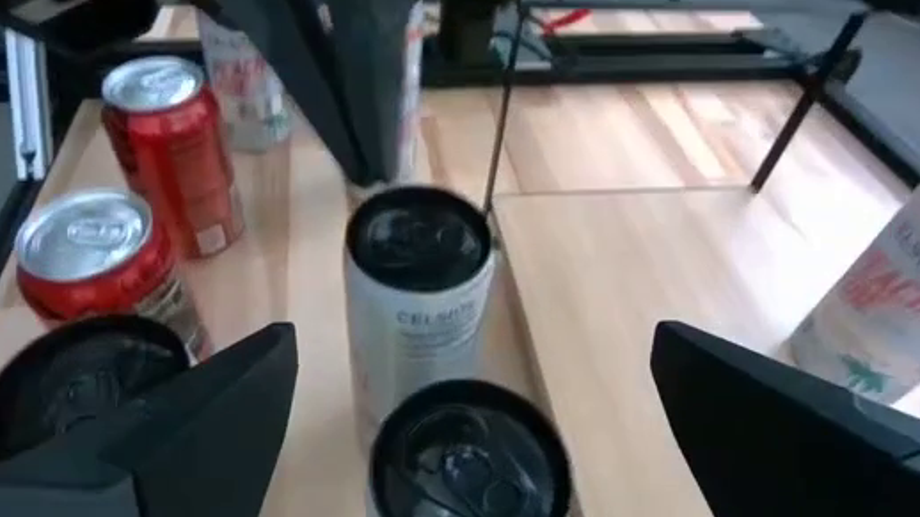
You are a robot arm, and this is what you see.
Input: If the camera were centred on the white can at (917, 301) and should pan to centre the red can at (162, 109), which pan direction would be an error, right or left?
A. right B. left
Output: A. right
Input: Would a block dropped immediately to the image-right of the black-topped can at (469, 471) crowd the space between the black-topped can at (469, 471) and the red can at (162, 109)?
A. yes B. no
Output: B. no
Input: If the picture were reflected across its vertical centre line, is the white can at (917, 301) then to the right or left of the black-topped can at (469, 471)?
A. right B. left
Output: B. left
